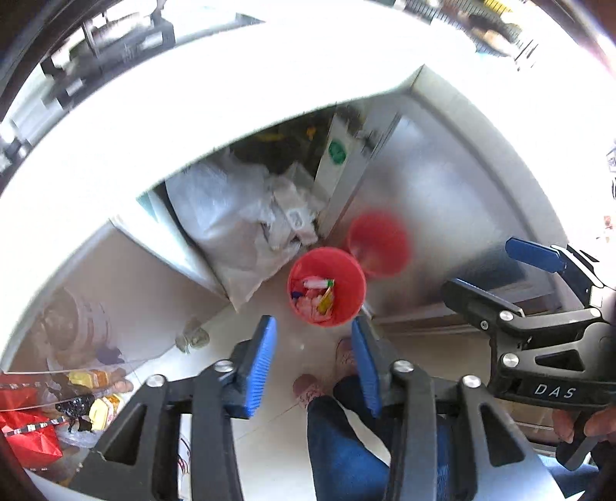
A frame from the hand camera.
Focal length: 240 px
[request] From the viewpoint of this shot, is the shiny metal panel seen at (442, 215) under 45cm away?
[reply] yes
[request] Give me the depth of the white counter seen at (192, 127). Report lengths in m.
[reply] 0.113m.
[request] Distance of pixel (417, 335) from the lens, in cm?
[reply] About 59.1cm.
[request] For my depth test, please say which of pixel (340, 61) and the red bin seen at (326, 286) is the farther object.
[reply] It's the red bin seen at (326, 286).
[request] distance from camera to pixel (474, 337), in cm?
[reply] Roughly 37.8cm.
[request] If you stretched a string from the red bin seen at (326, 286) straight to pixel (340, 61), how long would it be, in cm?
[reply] Somewhere around 74.9cm.
